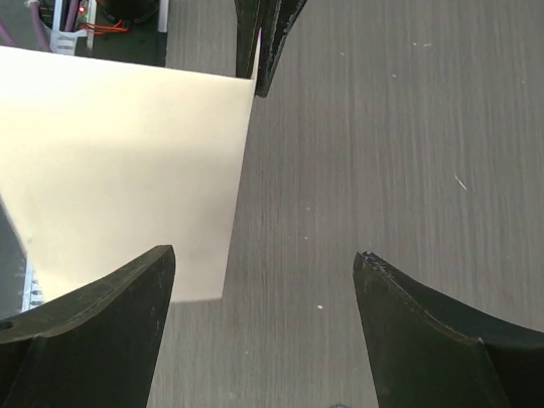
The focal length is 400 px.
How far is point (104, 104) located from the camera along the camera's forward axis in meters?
0.129

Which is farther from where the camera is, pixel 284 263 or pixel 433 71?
pixel 433 71

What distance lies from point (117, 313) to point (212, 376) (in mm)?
364

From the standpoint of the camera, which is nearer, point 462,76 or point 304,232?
point 304,232

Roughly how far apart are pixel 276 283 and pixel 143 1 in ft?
1.124

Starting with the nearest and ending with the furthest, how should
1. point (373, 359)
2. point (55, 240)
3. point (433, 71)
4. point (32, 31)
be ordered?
point (373, 359) → point (55, 240) → point (32, 31) → point (433, 71)

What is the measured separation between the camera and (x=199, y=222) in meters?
0.169

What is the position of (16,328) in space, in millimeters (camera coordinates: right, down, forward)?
(-48, 24, 73)

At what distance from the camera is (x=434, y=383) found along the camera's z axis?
0.078m

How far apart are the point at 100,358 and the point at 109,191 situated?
79mm

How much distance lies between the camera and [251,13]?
14.8 cm

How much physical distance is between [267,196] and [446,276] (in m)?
0.240

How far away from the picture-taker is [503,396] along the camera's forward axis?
5.7 centimetres

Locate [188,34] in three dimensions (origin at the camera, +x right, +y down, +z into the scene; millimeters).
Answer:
(-100, -203, 475)

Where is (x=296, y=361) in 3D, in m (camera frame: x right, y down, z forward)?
(0.028, 0.176, 0.438)

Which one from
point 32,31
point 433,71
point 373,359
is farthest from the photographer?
point 433,71

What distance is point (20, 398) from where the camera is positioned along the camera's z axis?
5.9 centimetres

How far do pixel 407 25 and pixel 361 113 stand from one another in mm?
143

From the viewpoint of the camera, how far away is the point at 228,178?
0.506 feet

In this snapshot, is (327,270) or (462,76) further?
(462,76)

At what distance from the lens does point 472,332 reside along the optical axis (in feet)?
0.237

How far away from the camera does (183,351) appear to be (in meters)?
0.422

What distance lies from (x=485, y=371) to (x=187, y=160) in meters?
0.114
